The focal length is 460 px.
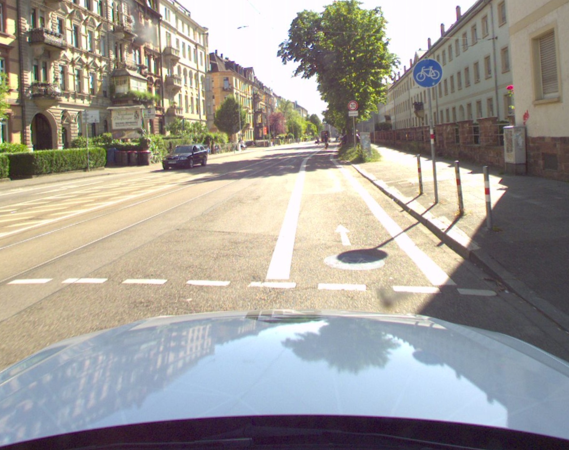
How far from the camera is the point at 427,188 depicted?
1179 centimetres

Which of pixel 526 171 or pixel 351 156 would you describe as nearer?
pixel 526 171

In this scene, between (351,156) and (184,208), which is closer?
(184,208)

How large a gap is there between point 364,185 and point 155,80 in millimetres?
44042

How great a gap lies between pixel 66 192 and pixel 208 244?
37.8ft

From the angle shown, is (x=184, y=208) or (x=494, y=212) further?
(x=184, y=208)

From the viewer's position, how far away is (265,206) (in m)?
10.8

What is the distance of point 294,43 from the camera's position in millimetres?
37059

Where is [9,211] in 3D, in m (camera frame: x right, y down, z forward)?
(-7.26, -0.37, 12.26)

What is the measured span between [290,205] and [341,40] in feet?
66.6

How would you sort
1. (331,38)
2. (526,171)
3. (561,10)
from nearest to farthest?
(561,10)
(526,171)
(331,38)

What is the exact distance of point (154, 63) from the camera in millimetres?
51510

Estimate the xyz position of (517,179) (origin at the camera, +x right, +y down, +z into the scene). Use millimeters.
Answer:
(5761, -1130, 11550)

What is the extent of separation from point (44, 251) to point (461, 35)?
4013 cm

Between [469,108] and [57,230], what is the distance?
3701 cm

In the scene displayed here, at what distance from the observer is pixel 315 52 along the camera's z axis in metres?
34.8

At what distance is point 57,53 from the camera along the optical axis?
105 feet

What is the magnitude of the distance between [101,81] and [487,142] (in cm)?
3510

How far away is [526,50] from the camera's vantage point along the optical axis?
11460 millimetres

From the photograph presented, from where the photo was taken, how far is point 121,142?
42925mm

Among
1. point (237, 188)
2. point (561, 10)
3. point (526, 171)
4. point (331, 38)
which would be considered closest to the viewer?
point (561, 10)

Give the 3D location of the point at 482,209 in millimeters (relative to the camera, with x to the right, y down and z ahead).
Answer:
(3069, -269, 7331)

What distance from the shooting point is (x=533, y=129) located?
38.6ft
